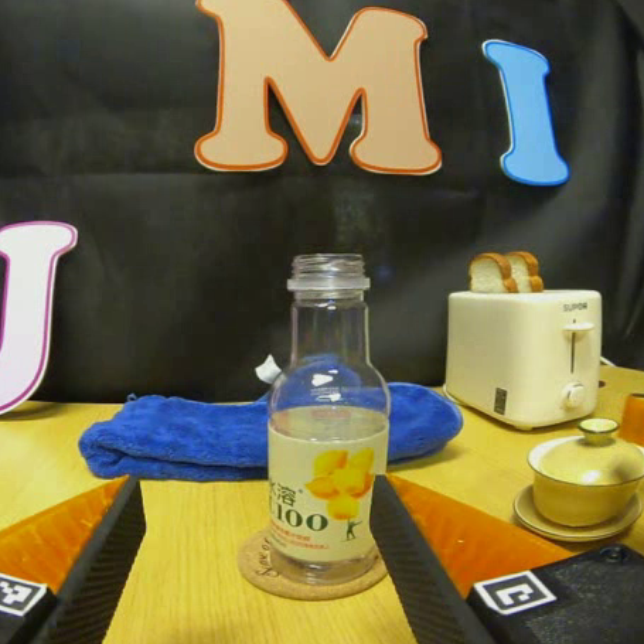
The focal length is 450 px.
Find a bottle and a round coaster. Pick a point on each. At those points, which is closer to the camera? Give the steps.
Bottle: at (333, 399), depth ~ 18.5 cm
Round coaster: at (256, 551), depth ~ 22.1 cm
Comparison: 18.5 < 22.1
Answer: bottle
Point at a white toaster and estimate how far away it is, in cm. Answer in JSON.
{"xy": [521, 371], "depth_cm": 39.4}
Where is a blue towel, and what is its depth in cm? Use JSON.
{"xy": [176, 438], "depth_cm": 35.8}
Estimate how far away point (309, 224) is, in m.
0.58
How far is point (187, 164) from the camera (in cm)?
54.8
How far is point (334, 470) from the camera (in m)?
0.18
